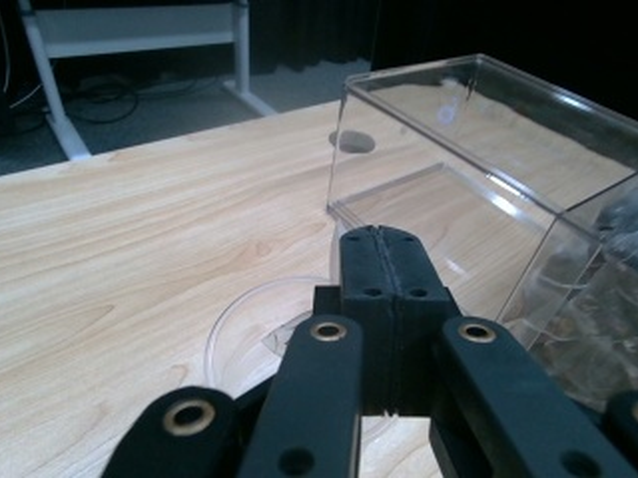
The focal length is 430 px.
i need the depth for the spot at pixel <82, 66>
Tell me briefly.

Depth: 179.6 centimeters.

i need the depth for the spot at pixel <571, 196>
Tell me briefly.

Depth: 33.8 centimeters.

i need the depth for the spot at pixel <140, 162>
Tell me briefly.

Depth: 38.3 centimeters.

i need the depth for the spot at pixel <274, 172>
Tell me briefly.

Depth: 39.5 centimeters.

